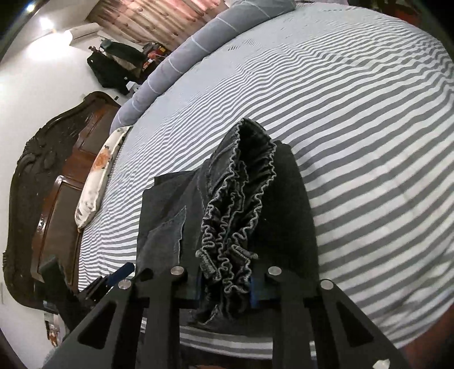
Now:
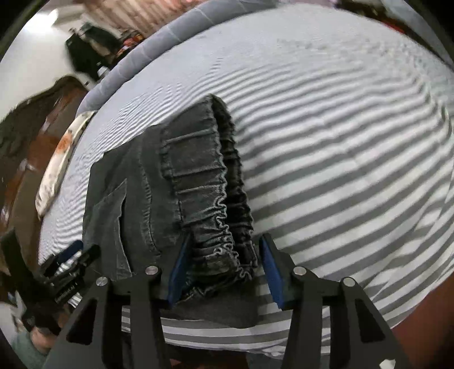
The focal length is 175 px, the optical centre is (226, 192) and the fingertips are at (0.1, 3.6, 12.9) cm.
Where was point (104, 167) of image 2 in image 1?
[160, 195]
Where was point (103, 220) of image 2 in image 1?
[160, 246]
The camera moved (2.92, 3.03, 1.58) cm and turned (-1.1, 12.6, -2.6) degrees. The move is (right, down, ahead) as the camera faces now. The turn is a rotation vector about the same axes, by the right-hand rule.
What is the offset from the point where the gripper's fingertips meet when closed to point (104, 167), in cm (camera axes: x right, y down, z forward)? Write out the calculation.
Match in image 1: (160, 195)
Lens distortion: too large to triangulate
Depth: about 21.9 cm
Right of the camera: about -18.6 cm
Down from the camera: about -3.8 cm
Offset = (right, down, depth) - fingertips = (-18.6, -3.8, 21.9) - (0.1, 3.6, 12.9) = (-18.7, -7.4, 9.0) cm
Is that point where the fingertips would close? no
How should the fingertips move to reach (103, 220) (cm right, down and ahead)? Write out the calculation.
Match in image 1: (160, 246)
Lens distortion: noticeable, but triangulation still works here
With the camera's turn undone = (160, 246) rotated by (1.1, -12.6, 2.6) degrees = (109, 244)
Parallax in y = 244 - 220 = 24 px
Pixels from centre = 244 - 192 = 52 px
Depth = (focal length * move down - pixels from centre * move ahead) / parallax = (175 * 3.03 - 52 * 1.58) / 24 = (530.25 - 82.16) / 24 = 448.09 / 24 = 18.7 cm
Right of the camera: about -16.1 cm
Down from the camera: about 3.7 cm
Offset = (right, down, depth) - fingertips = (-16.1, 3.7, 18.7) - (0.1, 3.6, 12.9) = (-16.2, 0.1, 5.8) cm
Is that point where the fingertips would close? no
